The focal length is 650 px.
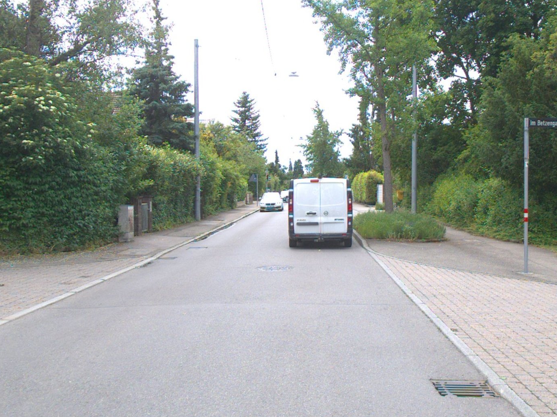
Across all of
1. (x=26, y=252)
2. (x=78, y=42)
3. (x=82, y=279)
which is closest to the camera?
(x=82, y=279)

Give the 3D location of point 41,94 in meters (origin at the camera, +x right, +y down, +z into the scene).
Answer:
(-5.49, -2.55, 15.63)

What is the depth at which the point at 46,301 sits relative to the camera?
1015cm

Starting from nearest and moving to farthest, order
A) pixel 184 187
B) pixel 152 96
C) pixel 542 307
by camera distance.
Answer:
pixel 542 307
pixel 184 187
pixel 152 96

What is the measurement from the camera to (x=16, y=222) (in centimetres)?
1593

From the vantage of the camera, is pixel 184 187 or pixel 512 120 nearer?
pixel 512 120

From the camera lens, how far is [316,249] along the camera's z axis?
59.3ft

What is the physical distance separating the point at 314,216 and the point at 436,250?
3.38 meters

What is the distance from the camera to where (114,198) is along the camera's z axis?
2013 centimetres

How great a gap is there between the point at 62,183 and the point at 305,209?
628 cm

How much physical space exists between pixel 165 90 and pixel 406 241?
18.0 m

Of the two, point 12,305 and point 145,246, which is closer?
point 12,305

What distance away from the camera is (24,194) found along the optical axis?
16.1m

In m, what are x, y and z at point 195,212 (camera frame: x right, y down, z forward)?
(-4.42, 0.21, 35.62)

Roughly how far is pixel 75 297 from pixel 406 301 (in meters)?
5.31

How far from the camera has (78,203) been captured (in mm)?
17627

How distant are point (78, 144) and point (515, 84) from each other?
13.4 m

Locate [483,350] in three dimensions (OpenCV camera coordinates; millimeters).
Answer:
(2138, 1416, 6701)

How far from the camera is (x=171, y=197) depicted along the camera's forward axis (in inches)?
1149

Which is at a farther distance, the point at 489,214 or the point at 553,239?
the point at 489,214

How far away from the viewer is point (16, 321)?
8.74 m

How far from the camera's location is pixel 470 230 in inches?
959

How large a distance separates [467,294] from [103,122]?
12700 millimetres
